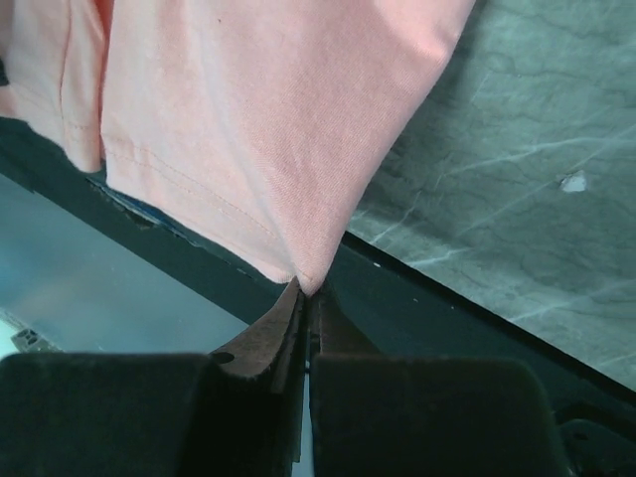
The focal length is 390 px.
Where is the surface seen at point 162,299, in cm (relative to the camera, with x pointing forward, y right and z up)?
(33.2, -14.0, -5.4)

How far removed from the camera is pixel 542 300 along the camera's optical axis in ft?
0.553

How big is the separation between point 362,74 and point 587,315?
136 mm

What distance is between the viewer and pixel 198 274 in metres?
0.278

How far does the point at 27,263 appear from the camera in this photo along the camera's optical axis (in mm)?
437

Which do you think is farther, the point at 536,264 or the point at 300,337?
the point at 536,264

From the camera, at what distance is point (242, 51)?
13.4cm

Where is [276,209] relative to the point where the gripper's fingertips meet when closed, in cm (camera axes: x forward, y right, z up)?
(-0.4, -1.3, 2.9)

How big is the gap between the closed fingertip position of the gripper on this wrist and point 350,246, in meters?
0.058

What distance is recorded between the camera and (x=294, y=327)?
0.095m

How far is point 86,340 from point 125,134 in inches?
16.75

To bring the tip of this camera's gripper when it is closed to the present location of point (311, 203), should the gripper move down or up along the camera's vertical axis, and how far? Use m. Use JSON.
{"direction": "up", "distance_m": 0.031}

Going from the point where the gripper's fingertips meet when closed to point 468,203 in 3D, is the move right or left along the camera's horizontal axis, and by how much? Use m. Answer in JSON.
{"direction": "right", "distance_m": 0.063}

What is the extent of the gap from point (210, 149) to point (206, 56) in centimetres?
3.5

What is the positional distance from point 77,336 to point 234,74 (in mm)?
502

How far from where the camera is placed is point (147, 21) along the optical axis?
144mm

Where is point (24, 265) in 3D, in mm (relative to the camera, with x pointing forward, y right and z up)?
(444, -347, -34)

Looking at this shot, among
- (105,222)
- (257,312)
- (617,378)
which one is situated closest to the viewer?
(617,378)

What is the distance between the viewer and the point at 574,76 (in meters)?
0.119

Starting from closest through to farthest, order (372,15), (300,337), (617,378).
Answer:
(300,337) < (372,15) < (617,378)

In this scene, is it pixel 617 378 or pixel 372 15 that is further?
pixel 617 378

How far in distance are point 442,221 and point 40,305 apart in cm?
54.2

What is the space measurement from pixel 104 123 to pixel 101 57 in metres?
0.028

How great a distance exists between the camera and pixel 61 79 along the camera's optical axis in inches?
6.80

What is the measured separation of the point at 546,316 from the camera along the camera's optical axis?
0.173m

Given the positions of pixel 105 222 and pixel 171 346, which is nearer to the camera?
pixel 105 222

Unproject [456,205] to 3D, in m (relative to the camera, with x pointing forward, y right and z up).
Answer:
(0.162, 0.054, 0.013)
